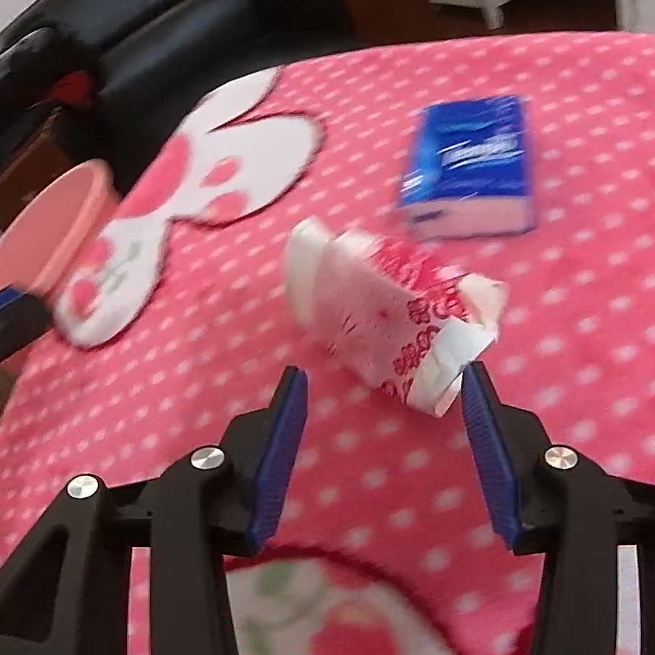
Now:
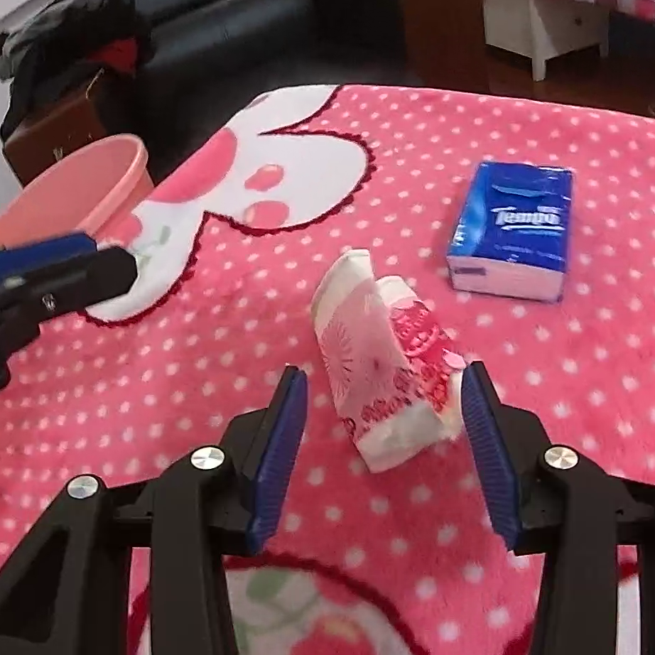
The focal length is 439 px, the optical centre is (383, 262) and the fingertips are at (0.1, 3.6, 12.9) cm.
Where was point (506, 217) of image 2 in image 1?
[456, 154]
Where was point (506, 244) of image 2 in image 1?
[461, 181]
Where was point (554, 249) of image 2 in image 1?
[511, 177]
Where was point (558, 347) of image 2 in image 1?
[536, 279]
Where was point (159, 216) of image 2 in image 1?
[127, 233]
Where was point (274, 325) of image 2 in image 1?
[246, 314]
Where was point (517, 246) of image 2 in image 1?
[472, 181]
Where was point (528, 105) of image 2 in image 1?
[470, 44]
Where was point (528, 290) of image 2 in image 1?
[494, 225]
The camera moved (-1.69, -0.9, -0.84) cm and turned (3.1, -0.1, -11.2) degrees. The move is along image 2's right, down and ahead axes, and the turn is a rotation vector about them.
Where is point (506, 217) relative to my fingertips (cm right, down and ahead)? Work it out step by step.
Same point in image 1: (456, 154)
Lens distortion: small
Without the rotation = (456, 154) rotated by (-3.1, 0.1, 11.2) degrees = (473, 195)
Shift in x = 473 − 506 = -33 px
Pixels from centre = 473 − 383 = 90 px
Depth = (focal length × move right − pixels from centre × move ahead) / shift = (439 × (-1.69) − 90 × (-0.84)) / (-33) = (-741.91 − (-75.6)) / (-33) = -666.31 / (-33) = 20.2 cm
Right of the camera ≈ 5.8 cm
Down from the camera ≈ -2.2 cm
Offset = (right, down, depth) − fingertips = (5.8, -2.2, 20.2) − (0.1, 3.6, 12.9) = (5.7, -5.8, 7.3) cm
Between the fingers? no
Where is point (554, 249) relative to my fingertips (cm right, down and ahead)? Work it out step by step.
Same point in image 1: (511, 177)
Lens distortion: too large to triangulate
Depth ≈ 18.1 cm
Right of the camera ≈ 7.5 cm
Down from the camera ≈ -0.6 cm
Offset = (right, down, depth) − fingertips = (7.5, -0.6, 18.1) − (0.1, 3.6, 12.9) = (7.4, -4.2, 5.2) cm
Between the fingers? no
